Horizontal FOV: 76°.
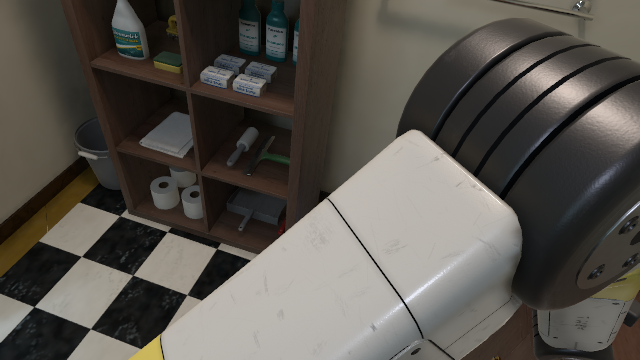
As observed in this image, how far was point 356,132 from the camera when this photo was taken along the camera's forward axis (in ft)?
5.542

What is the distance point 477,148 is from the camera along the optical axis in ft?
0.521

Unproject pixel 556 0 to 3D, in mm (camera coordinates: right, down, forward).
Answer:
(684, -519, 1190)

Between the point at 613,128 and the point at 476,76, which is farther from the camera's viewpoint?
the point at 476,76

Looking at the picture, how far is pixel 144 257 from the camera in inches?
66.18

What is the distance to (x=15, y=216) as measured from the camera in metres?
1.686

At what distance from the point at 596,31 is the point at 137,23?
4.559ft

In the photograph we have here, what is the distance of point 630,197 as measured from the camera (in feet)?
0.421

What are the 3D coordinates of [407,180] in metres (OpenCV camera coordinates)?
(0.036, 0.000, 0.171)

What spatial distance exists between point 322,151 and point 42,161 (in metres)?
1.196

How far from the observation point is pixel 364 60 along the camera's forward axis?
1478mm

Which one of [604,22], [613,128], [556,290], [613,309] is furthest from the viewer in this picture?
[604,22]

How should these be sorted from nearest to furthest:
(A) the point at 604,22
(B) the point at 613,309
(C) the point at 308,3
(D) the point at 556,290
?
(D) the point at 556,290 → (B) the point at 613,309 → (C) the point at 308,3 → (A) the point at 604,22

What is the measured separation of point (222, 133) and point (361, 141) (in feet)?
1.849

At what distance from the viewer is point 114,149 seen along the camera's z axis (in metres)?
1.573

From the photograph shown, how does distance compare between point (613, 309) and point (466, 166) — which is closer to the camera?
point (466, 166)

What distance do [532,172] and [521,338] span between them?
2.595 ft

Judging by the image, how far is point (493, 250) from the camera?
14.3cm

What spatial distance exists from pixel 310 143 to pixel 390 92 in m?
0.377

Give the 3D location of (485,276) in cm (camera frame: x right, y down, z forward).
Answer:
(5.8, 3.4, 14.4)

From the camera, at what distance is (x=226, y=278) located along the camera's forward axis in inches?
64.91

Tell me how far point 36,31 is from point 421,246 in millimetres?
1891

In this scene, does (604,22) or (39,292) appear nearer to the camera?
(604,22)
